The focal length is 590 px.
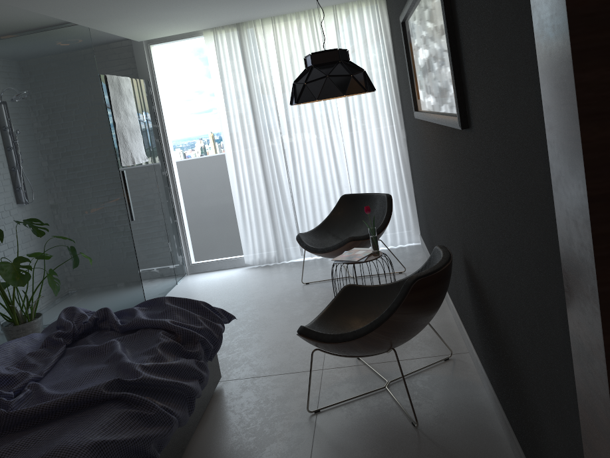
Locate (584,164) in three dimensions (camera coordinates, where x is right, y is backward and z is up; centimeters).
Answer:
(27, -56, 6)

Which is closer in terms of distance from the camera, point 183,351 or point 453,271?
point 183,351

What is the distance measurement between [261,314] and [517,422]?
2648 mm

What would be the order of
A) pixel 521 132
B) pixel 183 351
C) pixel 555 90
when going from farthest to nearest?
pixel 183 351
pixel 521 132
pixel 555 90

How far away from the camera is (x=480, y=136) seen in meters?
2.11

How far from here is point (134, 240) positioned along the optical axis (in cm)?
511

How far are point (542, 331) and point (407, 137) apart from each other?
4.15 m

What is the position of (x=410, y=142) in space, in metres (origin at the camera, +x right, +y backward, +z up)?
(0.97, -5.36, 0.79)

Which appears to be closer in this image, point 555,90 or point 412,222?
point 555,90

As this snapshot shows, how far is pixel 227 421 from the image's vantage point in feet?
10.3

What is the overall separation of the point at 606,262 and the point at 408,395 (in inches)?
92.4

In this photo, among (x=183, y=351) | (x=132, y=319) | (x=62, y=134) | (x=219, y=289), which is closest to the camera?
(x=183, y=351)

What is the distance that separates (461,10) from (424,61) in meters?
1.26

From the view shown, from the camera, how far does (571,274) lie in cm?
66

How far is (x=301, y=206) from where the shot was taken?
6.05 meters

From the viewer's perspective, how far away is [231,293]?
17.8 ft

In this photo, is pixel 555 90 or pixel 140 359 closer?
pixel 555 90

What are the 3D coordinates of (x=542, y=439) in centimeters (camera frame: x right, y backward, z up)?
(76, -194, -67)

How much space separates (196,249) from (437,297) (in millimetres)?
3997

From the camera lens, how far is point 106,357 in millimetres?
2781

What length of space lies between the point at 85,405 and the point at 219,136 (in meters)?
4.11

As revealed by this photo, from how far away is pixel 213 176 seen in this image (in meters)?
6.21

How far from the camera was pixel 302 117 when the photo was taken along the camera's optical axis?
5862 mm
